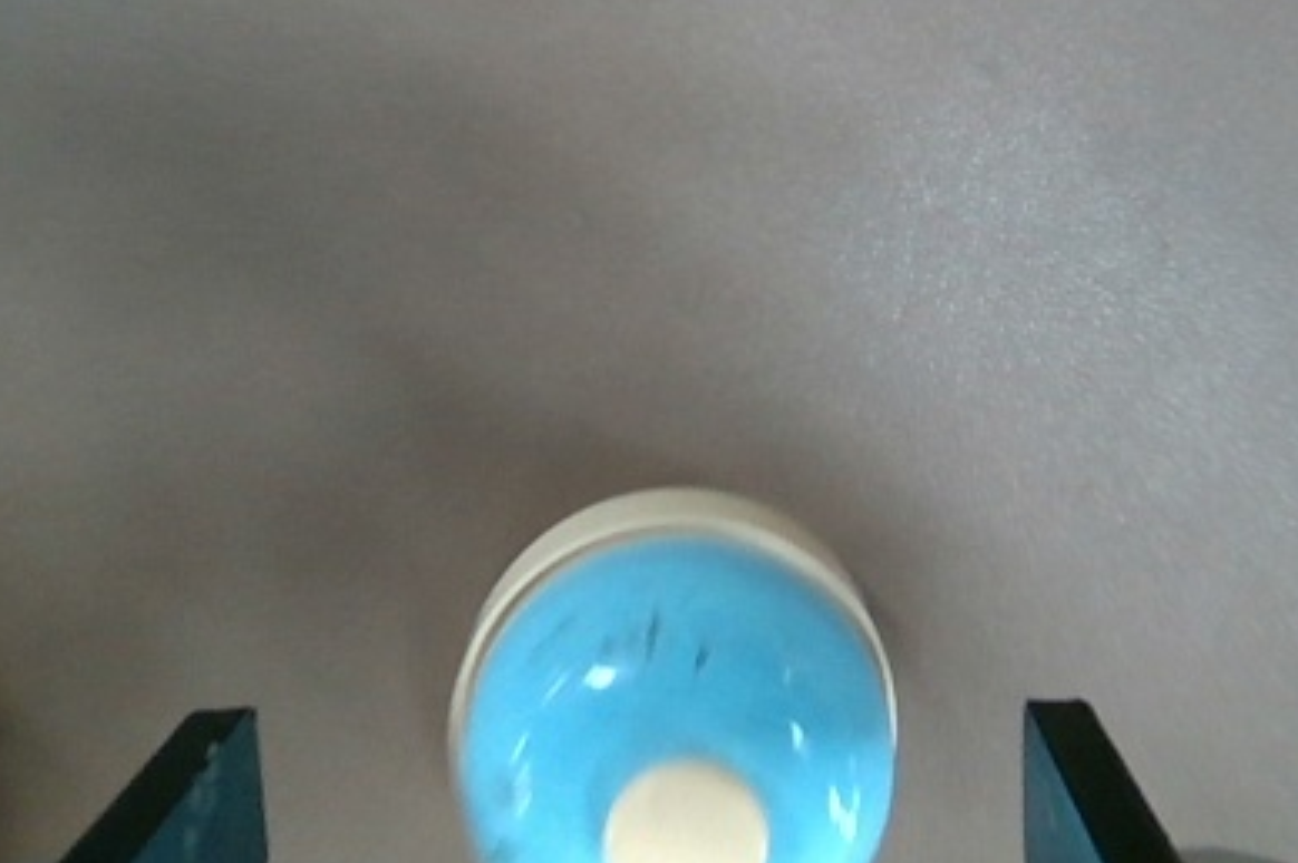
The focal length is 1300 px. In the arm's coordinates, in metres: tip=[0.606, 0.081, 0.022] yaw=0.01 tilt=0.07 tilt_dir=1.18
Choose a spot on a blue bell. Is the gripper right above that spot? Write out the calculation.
Blue bell: pixel (670, 740)
Spot straight below the gripper: (641, 727)
Error right in the picture ≈ 0.004 m
Error up in the picture ≈ 0.001 m
Picture right, in the arm's axes = (cos(yaw), sin(yaw)) = (cos(0.01), sin(0.01)) = (1.000, 0.010)
Picture up, in the arm's axes = (-sin(yaw), cos(yaw)) = (-0.010, 1.000)
Move = error right × picture right + error up × picture up = 0.004 × (1.000, 0.010) + 0.001 × (-0.010, 1.000) = (0.004, 0.001) m
Goal = tip + move = (0.606, 0.081) + (0.004, 0.001) = (0.610, 0.082) m
Distance to move = √(0.004² + 0.001²) = 0.004 m
Lined up (within 0.02 m)? 0.004 < 0.02, so yes
